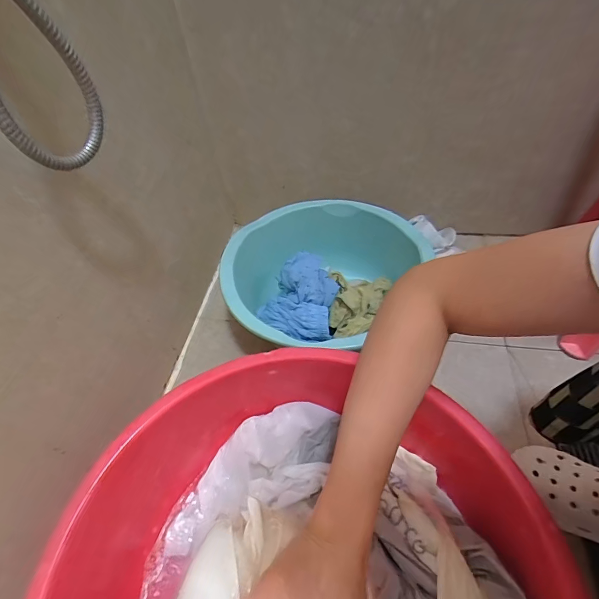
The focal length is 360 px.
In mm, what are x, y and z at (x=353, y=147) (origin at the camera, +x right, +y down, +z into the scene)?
(118, -333, 788)

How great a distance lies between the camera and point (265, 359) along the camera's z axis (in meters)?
0.485

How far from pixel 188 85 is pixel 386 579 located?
0.837 m

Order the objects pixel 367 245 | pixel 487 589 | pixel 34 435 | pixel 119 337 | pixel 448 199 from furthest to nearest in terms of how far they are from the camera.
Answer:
pixel 448 199, pixel 367 245, pixel 119 337, pixel 34 435, pixel 487 589

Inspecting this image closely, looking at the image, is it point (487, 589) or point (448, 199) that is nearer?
point (487, 589)

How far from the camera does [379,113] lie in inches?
28.45

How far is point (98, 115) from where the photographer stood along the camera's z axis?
37.0 centimetres

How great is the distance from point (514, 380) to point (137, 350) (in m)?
0.645

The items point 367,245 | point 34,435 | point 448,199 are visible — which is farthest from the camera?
point 448,199

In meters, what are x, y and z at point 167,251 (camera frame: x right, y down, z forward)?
(-0.243, -0.089, 0.665)

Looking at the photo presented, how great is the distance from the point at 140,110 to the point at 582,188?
35.85 inches

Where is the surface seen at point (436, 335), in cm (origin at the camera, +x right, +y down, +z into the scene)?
(11.9, 3.1, 31.4)

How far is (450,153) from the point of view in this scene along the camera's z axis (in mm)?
760

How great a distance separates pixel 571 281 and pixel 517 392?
469 mm

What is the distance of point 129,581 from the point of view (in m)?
0.449

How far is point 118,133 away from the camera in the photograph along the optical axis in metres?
0.528

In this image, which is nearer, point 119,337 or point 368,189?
point 119,337

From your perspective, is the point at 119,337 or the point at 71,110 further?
the point at 119,337

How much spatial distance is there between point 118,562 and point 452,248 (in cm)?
80.7

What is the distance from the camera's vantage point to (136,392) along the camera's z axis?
0.601 meters

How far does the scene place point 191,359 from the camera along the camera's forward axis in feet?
2.389

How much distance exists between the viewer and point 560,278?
24.4cm

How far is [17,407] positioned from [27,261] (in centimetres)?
15.9
